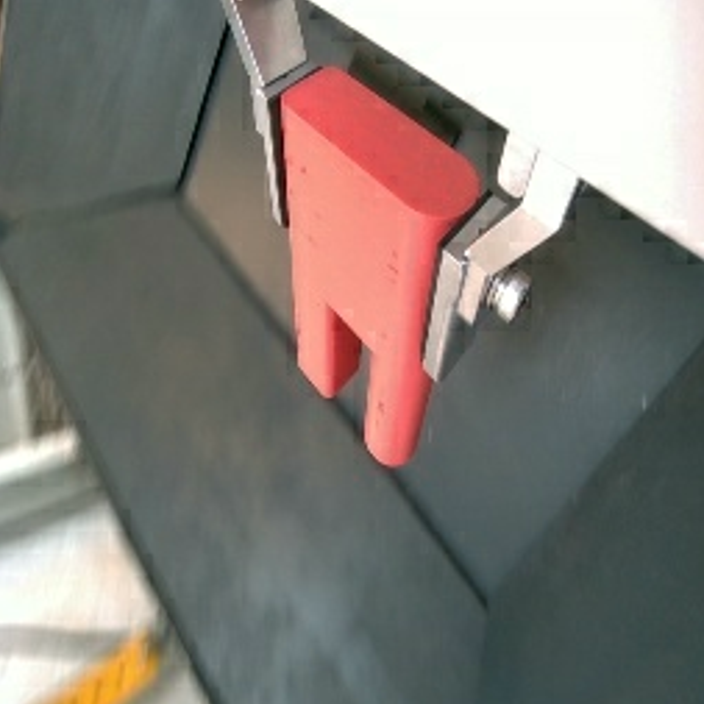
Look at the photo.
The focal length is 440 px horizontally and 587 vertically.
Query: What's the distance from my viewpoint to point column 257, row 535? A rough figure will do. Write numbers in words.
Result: Thirty-nine centimetres
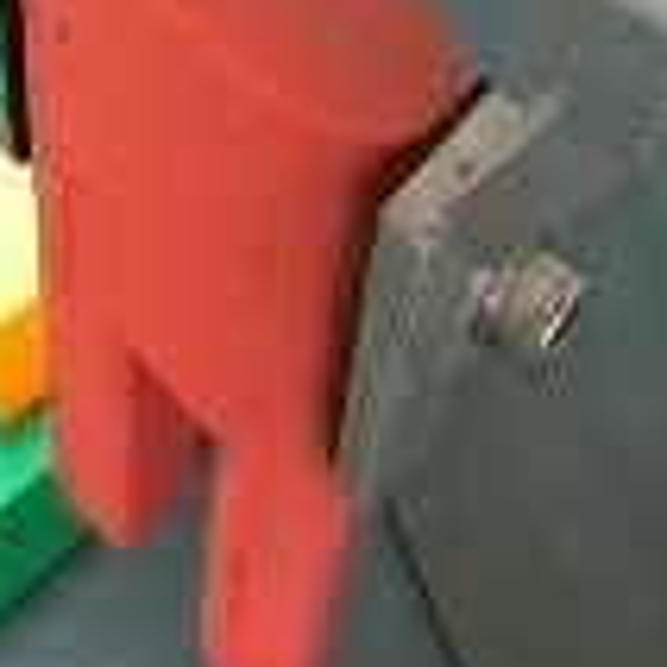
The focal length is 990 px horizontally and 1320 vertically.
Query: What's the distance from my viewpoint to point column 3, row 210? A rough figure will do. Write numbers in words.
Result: Thirty-one centimetres
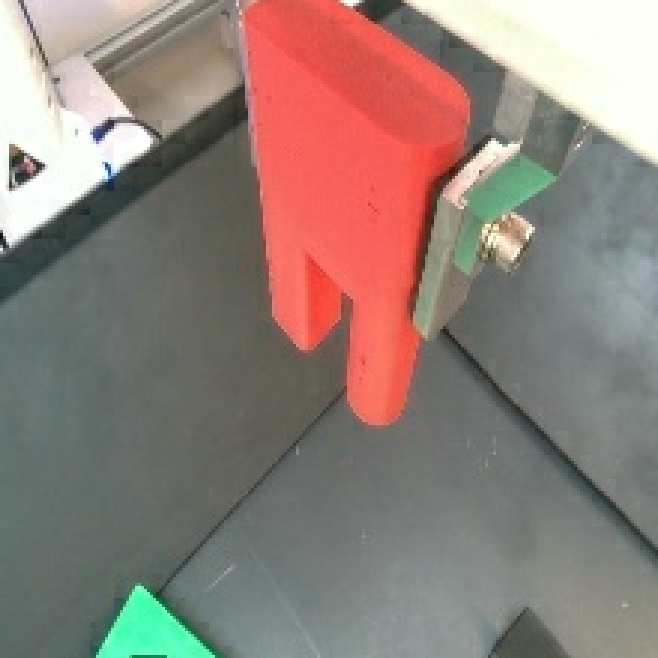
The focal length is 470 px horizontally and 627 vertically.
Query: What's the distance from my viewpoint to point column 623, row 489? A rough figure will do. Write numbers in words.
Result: Forty-one centimetres
